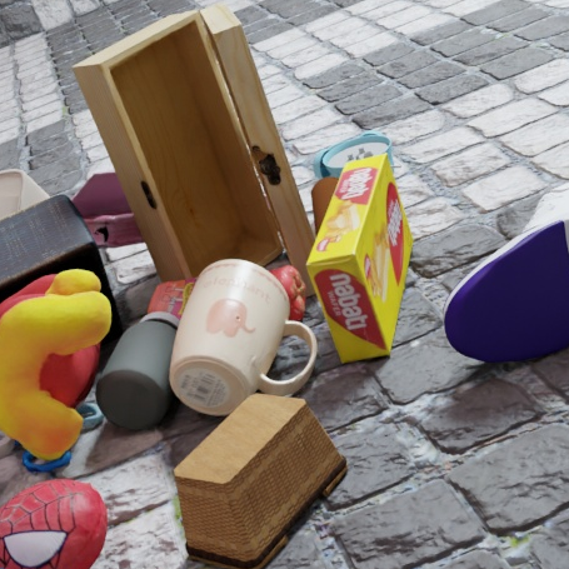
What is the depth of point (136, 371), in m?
0.898
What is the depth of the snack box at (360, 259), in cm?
94.1
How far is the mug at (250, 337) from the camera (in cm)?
89.1
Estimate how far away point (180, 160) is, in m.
0.964
